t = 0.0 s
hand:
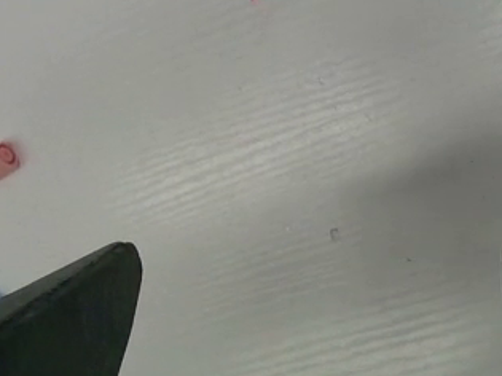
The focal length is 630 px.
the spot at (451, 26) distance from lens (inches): 8
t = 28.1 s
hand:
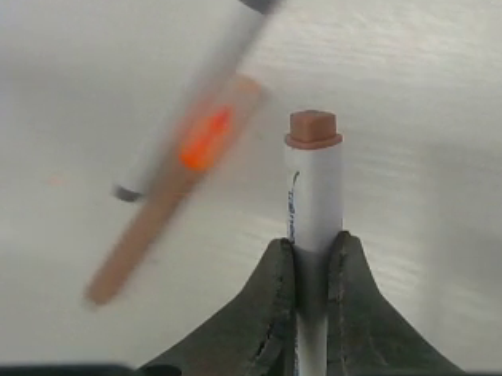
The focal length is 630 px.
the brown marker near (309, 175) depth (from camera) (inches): 5
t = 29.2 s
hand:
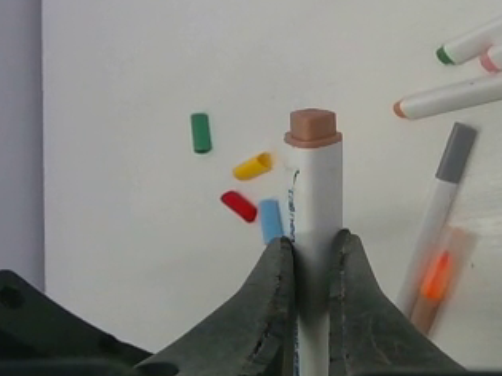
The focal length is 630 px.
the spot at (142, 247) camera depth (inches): 22
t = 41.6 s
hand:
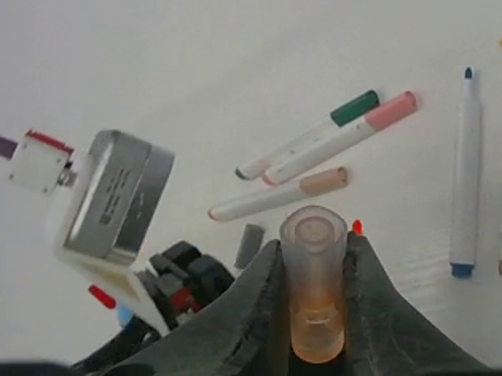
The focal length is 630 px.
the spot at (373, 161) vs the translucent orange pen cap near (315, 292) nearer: translucent orange pen cap near (315, 292)
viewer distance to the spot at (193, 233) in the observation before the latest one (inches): 20
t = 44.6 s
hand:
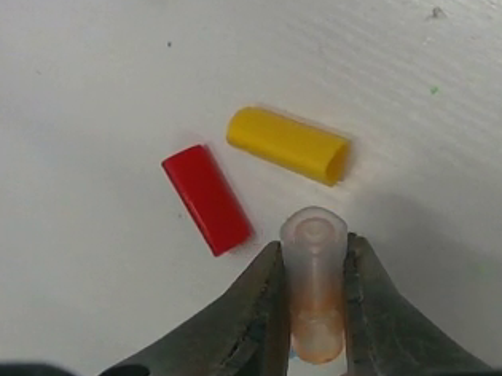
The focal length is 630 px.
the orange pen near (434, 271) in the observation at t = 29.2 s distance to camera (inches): 13
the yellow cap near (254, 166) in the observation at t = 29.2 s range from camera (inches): 17
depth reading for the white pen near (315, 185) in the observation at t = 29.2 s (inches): 5
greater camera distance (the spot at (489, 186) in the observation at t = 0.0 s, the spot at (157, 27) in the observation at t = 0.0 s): spot at (157, 27) in the observation at t = 0.0 s
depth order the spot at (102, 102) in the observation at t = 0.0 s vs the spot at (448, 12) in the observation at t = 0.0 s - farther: spot at (102, 102) in the observation at t = 0.0 s
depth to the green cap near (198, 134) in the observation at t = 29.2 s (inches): 20
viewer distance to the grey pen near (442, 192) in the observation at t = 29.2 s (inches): 13
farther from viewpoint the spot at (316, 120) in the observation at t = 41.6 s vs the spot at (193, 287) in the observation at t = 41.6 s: spot at (316, 120) in the observation at t = 41.6 s
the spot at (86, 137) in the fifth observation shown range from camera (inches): 8
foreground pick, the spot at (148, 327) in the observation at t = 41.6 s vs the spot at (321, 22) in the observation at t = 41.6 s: spot at (148, 327) in the observation at t = 41.6 s
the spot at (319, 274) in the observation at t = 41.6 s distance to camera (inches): 5
